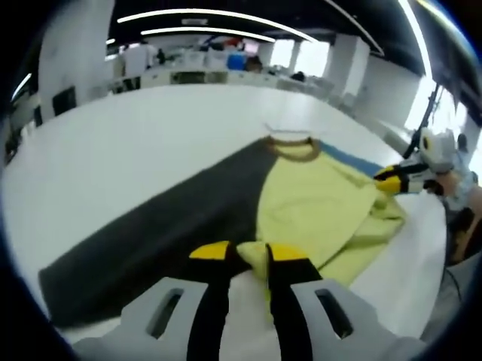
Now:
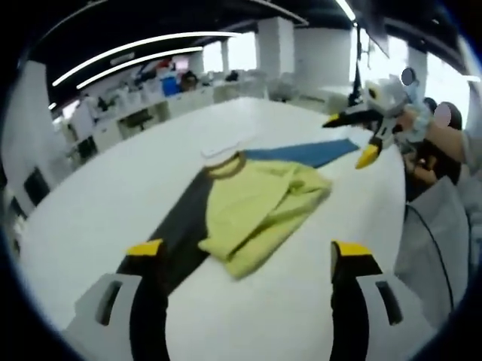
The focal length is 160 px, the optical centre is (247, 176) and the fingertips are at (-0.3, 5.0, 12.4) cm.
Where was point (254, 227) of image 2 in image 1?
[340, 245]
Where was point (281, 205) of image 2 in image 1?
[363, 225]
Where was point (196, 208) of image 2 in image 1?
[247, 183]
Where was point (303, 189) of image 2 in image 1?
[383, 213]
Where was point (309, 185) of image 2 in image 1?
[390, 210]
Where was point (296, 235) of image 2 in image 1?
[373, 267]
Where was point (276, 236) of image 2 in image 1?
[357, 263]
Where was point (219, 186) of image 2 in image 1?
[283, 168]
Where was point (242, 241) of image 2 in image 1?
[326, 258]
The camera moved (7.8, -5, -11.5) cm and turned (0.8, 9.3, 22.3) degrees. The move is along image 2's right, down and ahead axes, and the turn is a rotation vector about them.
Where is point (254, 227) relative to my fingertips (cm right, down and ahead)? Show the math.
Same point in image 1: (340, 245)
Lens distortion: too large to triangulate
Depth by eye ≈ 26.4 cm
Right of the camera ≈ 1.2 cm
Down from the camera ≈ 8.7 cm
From the fingertips = (right, down, depth) − fingertips = (1.2, 8.7, 26.4) − (-0.3, 5.0, 12.4) = (1.5, 3.7, 14.0) cm
Between the fingers? no
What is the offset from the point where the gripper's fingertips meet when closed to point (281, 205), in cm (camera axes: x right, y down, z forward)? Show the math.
Same point in image 1: (363, 225)
Lens distortion: too large to triangulate
Depth by eye ≈ 31.4 cm
Right of the camera ≈ 6.8 cm
Down from the camera ≈ 5.8 cm
From the fingertips = (right, down, depth) − fingertips = (6.8, 5.8, 31.4) − (-0.3, 5.0, 12.4) = (7.1, 0.8, 19.0) cm
Between the fingers? no
